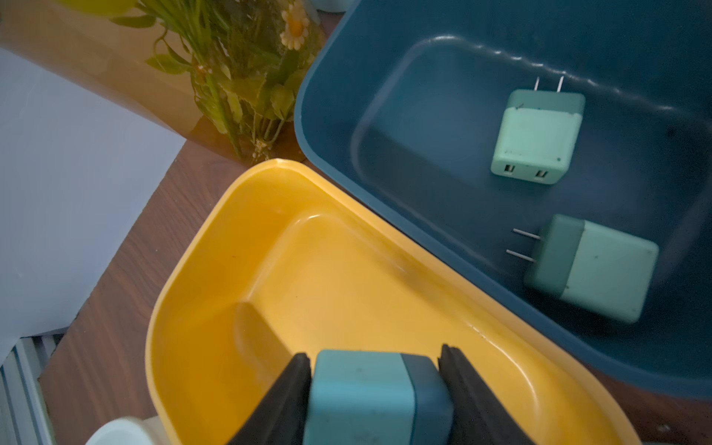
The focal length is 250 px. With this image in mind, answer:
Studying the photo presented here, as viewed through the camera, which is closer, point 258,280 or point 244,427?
point 244,427

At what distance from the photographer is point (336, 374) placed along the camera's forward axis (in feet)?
0.234

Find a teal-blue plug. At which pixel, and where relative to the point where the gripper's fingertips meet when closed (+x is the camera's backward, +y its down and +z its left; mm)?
(361, 393), offset (28, -8, 2)

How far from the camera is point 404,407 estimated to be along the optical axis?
0.067 metres

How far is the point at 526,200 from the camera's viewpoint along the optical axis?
0.177m

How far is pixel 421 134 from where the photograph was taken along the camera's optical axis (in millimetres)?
217

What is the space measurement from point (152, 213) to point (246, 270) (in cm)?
19.3

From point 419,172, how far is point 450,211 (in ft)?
0.135

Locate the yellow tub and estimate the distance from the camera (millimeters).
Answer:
(328, 246), 213 millimeters

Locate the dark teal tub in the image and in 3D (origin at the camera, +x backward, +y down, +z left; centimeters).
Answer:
(424, 115), at (-22.0, -8.9, -5.1)

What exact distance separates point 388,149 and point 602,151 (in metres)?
0.152

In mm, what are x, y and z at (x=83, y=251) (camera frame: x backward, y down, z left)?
(-316, 32, 361)

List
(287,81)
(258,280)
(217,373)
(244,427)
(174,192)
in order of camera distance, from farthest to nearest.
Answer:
(174,192), (258,280), (287,81), (217,373), (244,427)

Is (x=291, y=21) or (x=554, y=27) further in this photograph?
(x=291, y=21)

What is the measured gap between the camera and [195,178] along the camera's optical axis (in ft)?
0.967

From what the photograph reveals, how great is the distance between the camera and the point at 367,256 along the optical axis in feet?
0.655

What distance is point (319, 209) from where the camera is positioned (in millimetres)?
214

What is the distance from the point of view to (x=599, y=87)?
16.7 cm

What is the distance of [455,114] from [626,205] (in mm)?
129

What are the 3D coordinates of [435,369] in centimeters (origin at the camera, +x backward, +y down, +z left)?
(-8.1, 4.4, -2.2)
